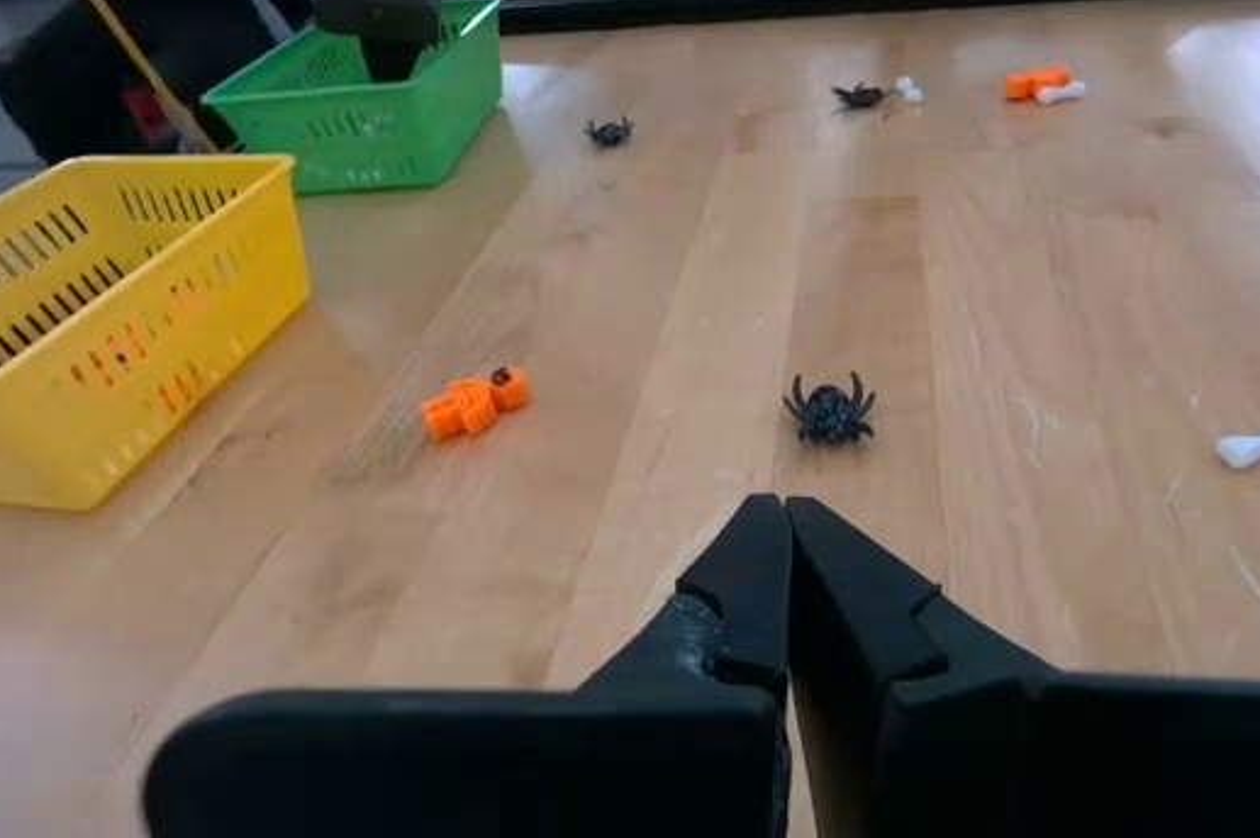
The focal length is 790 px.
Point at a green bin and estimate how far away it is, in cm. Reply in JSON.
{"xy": [378, 135], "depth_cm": 37.2}
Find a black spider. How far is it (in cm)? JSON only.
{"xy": [832, 412], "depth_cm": 23.7}
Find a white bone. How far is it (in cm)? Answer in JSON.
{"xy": [1244, 449], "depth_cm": 20.9}
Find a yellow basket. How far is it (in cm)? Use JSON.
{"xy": [106, 305], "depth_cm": 23.1}
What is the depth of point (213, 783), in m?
0.035
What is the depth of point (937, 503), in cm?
21.0
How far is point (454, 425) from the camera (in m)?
0.251
